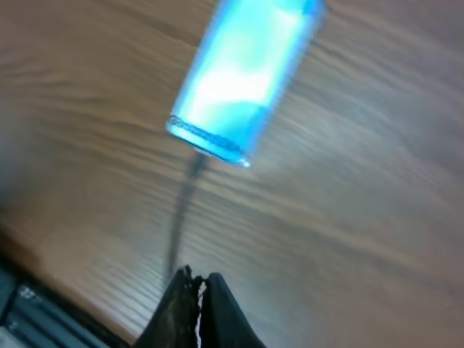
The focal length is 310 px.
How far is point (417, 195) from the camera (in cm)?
24.6
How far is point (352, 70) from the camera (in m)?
0.257
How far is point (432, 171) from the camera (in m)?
0.243
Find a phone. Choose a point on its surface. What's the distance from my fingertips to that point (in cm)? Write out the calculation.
Where the fingertips would meet: at (205, 287), depth ≈ 9.5 cm
Phone: at (261, 30), depth ≈ 26.9 cm
Forward = object depth - fingertip depth = 26.9 - 9.5 = 17.4 cm
Right of the fingertips ≈ 4.8 cm
Down from the fingertips ≈ -15.7 cm
Straight-line distance = sqrt(forward^2 + right^2 + down^2) = sqrt(17.4^2 + 4.8^2 + (-15.7)^2) = 23.9 cm
